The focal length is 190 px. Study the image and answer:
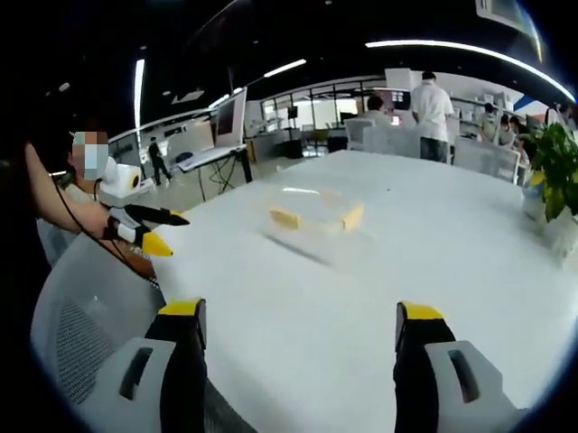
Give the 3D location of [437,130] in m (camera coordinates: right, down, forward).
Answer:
(1.855, -1.169, 1.796)

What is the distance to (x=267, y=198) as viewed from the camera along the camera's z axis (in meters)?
0.566

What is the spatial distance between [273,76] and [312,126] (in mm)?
2212

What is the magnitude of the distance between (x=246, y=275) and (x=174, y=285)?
0.452ft

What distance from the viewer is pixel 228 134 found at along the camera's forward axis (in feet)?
2.483

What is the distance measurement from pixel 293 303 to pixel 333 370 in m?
0.105

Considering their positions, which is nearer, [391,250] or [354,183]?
[391,250]

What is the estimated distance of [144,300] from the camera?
0.235 meters

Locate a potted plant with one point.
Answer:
(555, 171)

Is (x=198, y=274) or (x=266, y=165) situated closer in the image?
(x=198, y=274)

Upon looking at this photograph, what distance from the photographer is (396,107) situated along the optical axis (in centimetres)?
277.8

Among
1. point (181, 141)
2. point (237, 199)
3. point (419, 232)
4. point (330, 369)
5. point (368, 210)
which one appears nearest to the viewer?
point (330, 369)

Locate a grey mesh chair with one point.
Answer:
[81,307]

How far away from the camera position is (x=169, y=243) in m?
0.406

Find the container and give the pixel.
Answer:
(316,216)

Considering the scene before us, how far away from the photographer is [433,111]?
5.659ft

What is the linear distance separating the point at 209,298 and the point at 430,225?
1.437 ft

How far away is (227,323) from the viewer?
210mm

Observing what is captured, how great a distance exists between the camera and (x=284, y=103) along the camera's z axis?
4.968 meters

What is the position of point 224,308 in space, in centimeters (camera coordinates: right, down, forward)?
(-9.9, 12.3, 23.3)
